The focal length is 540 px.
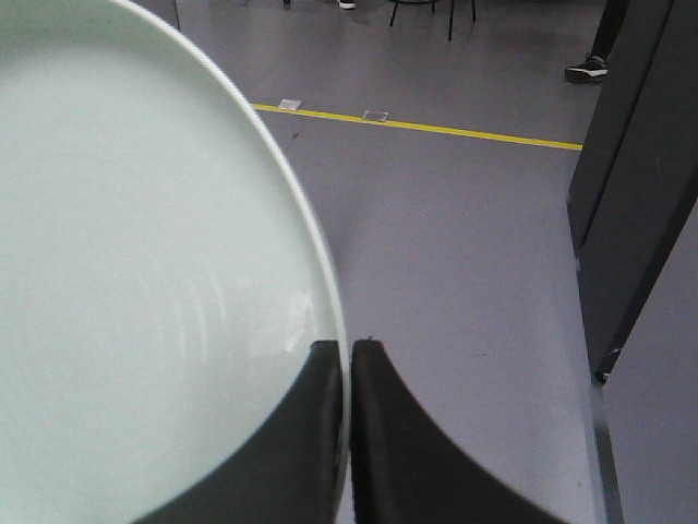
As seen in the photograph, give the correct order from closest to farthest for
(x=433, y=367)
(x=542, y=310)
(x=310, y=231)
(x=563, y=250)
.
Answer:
(x=310, y=231) < (x=433, y=367) < (x=542, y=310) < (x=563, y=250)

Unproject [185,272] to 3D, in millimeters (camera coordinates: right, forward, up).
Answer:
(-43, 146, -8)

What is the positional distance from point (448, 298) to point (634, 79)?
2.570 feet

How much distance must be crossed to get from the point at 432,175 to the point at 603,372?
42.41 inches

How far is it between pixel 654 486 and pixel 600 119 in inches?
46.57

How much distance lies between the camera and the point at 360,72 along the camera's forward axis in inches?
120.38

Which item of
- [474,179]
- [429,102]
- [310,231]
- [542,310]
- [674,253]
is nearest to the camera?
[310,231]

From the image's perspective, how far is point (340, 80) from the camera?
295.6 cm

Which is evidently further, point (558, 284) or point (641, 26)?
point (558, 284)

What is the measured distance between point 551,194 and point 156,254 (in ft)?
6.948

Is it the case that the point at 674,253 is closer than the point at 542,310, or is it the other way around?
the point at 674,253

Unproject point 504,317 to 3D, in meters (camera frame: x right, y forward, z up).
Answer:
(0.467, 1.571, -0.213)

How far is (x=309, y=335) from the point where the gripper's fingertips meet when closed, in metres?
0.019

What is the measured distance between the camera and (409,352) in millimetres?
1465

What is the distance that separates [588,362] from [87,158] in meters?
1.519

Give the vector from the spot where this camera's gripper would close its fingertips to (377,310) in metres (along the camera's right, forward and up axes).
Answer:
(0.098, 1.465, -0.167)

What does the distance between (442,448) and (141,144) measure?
11.1 centimetres

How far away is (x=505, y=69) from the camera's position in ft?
10.218

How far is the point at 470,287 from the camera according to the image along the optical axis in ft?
5.473

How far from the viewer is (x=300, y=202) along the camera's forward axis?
126 mm

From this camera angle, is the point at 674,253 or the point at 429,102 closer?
the point at 674,253

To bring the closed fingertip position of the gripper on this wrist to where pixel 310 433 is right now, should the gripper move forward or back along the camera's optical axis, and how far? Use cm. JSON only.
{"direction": "back", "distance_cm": 4.2}

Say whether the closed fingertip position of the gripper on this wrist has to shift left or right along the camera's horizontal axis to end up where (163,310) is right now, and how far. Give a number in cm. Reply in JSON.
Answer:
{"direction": "left", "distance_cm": 5.0}

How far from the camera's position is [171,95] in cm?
13.8

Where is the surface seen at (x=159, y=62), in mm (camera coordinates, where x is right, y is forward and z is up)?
(-46, 136, 45)

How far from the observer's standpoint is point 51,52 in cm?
14.5

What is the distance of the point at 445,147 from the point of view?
7.794ft
